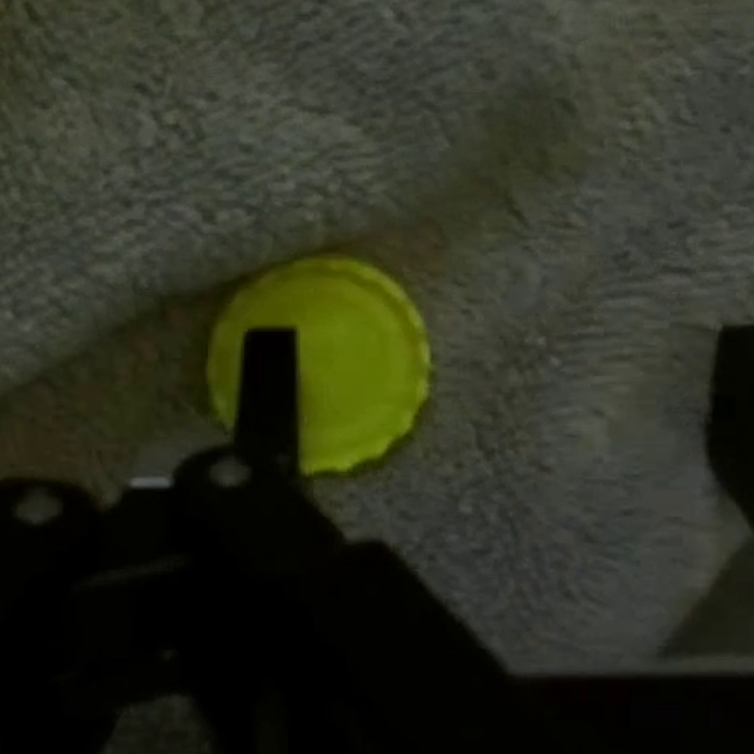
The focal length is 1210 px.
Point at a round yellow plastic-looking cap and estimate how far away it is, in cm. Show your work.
Location: (363, 357)
Edges: (229, 304), (416, 416)
Apparent span = sqrt((416 - 229)^2 + (416 - 304)^2) = 218 px
Physical span: about 3.0 cm
Distance from the camera = focal length * physical span / apparent span = 1210 * 3.0 / 218 = 16.7 cm
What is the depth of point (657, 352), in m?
0.168
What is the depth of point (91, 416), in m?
0.162
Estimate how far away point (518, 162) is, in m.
0.170
